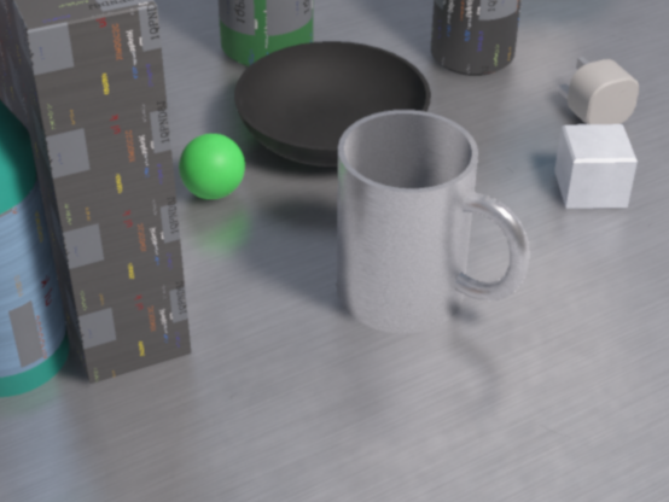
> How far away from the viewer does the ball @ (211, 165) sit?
approximately 69 cm
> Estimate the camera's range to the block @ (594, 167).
approximately 69 cm
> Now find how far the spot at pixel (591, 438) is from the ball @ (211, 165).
approximately 27 cm
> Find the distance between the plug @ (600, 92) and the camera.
approximately 75 cm
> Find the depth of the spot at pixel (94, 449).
approximately 57 cm
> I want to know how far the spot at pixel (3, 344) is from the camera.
approximately 57 cm
